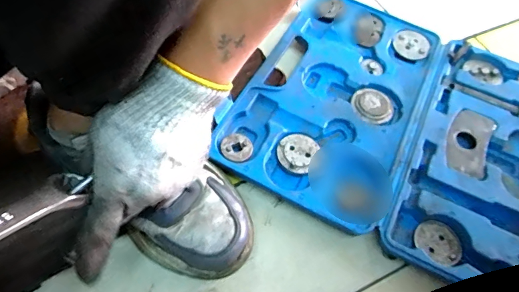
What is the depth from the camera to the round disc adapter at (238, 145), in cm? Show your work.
Edges: (219, 147), (253, 147)
True size across the view ≈ 3.8 cm
Size in the image = 253 - 219 = 34 px
Focal length ≈ 390 px
Distance = focal length × true size / size in the image = 390 × 3.8 / 34 = 43.6 cm
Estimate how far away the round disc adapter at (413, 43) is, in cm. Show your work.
Edges: (392, 45), (430, 45)
True size across the view ≈ 5.5 cm
Size in the image = 430 - 392 = 38 px
Distance = focal length × true size / size in the image = 390 × 5.5 / 38 = 56.4 cm
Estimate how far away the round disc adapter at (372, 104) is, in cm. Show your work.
Edges: (351, 106), (394, 106)
True size across the view ≈ 5.3 cm
Size in the image = 394 - 351 = 43 px
Distance = focal length × true size / size in the image = 390 × 5.3 / 43 = 48.1 cm
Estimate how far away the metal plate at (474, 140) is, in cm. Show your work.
Edges: (476, 112), (462, 173)
True size across the view ≈ 7.4 cm
Size in the image = √((476 - 462)² + (173 - 112)²) = 63 px
Distance = focal length × true size / size in the image = 390 × 7.4 / 63 = 45.8 cm
